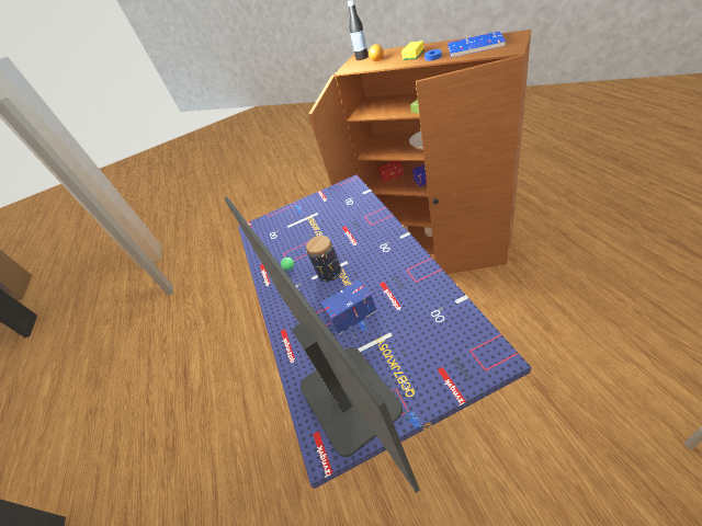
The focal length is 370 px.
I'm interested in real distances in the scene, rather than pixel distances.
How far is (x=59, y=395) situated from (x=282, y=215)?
1.898 meters

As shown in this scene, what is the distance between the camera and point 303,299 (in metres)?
0.484

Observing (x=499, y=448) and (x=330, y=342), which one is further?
(x=499, y=448)

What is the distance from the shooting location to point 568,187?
2376mm

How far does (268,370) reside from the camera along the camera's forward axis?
194.4 cm

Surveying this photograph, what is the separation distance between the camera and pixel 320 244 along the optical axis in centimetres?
105.7

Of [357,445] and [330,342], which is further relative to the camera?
[357,445]

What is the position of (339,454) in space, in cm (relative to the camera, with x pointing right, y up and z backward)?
(-2.4, -39.8, -76.0)

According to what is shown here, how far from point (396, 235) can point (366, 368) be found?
1.599 ft

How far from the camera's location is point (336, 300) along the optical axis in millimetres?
967

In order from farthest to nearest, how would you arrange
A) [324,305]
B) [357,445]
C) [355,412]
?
[324,305] > [355,412] > [357,445]

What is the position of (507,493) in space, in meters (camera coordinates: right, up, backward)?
(0.569, -0.840, -1.332)

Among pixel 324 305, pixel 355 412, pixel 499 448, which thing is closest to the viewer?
pixel 355 412

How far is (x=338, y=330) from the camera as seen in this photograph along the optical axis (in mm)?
968

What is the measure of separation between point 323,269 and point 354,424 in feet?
1.479

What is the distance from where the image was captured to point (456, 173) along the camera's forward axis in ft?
5.403

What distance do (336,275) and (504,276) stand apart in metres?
1.255

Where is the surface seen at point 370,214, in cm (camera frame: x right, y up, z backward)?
(6.9, 17.5, -131.6)

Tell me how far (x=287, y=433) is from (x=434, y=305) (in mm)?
1102

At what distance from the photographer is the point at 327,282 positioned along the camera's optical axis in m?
1.129

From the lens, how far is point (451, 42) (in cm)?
153.9

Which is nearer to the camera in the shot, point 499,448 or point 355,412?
point 355,412

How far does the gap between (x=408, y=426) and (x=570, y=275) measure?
1.558m
